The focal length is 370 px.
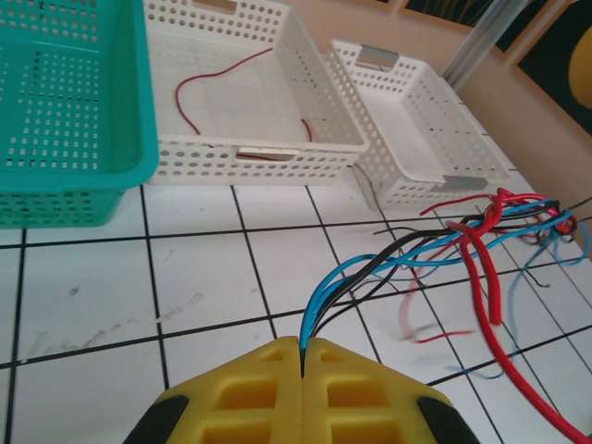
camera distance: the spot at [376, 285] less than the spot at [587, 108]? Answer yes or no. Yes.
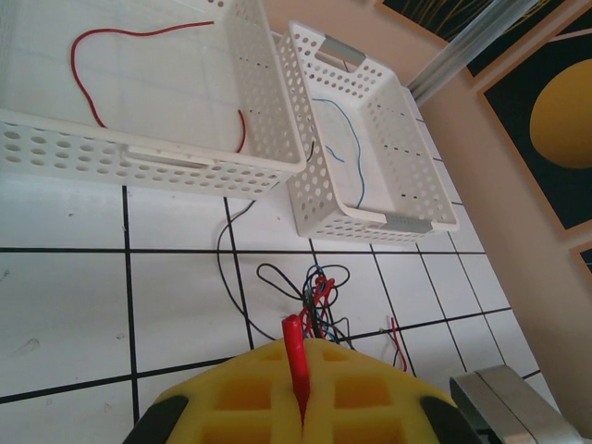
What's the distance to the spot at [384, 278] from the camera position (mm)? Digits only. 466
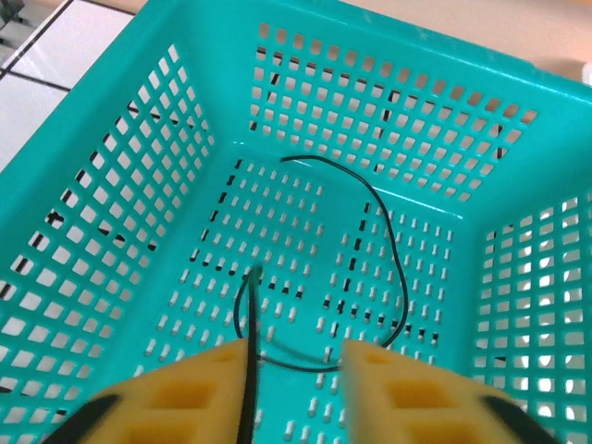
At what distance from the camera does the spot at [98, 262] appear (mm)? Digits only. 179
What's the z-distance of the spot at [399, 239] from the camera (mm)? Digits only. 259
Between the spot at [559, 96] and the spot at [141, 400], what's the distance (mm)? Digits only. 228
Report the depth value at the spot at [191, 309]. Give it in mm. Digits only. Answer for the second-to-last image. 312
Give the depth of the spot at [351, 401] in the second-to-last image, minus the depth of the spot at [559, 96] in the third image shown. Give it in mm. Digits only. -114
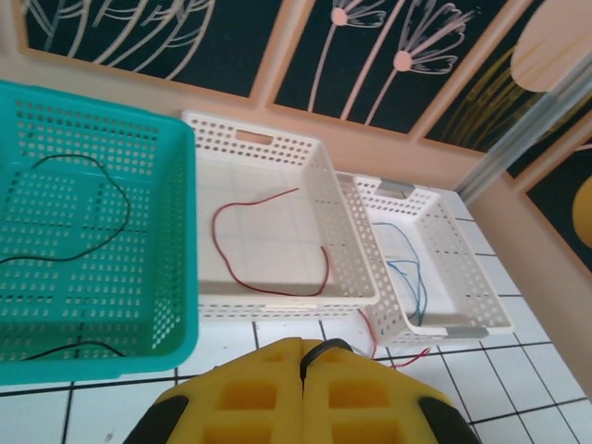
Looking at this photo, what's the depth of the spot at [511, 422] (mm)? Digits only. 537
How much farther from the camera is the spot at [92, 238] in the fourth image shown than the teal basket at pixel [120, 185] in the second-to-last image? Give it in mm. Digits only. 281
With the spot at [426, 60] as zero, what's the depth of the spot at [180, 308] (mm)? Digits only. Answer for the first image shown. -507
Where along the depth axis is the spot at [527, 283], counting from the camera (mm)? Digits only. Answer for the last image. 802
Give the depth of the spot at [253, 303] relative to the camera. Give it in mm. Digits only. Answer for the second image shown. 347
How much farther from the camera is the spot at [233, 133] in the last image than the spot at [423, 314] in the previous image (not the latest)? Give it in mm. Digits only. 379
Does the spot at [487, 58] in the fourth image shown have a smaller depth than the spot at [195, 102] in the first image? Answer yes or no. No.
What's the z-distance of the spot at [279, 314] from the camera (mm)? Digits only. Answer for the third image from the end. 357
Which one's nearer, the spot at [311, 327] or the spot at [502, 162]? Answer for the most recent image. spot at [311, 327]
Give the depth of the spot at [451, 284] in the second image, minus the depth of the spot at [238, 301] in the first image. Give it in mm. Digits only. 196
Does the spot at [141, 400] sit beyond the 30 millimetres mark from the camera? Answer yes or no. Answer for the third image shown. Yes.
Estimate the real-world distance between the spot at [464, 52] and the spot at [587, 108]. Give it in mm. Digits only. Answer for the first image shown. 292
